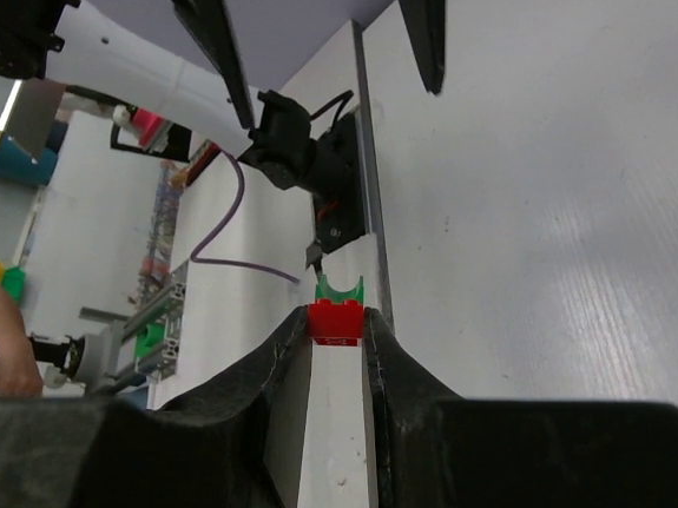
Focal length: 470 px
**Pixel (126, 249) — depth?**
2.32 meters

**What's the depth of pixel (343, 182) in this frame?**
0.58 meters

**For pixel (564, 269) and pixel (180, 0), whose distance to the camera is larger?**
pixel (564, 269)

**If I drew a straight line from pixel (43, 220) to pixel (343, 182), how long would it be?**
2.16 meters

